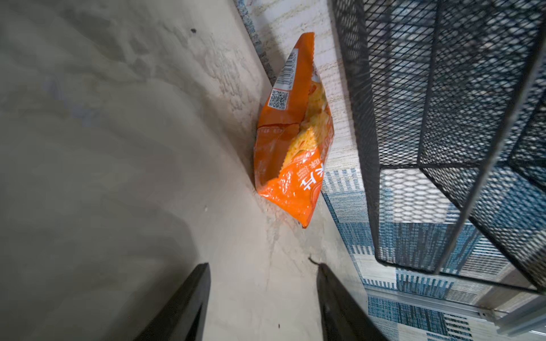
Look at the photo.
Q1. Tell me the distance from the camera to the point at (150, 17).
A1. roughly 9.3 centimetres

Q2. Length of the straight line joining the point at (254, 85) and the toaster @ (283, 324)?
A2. toaster not visible

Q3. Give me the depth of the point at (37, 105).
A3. roughly 5.9 centimetres

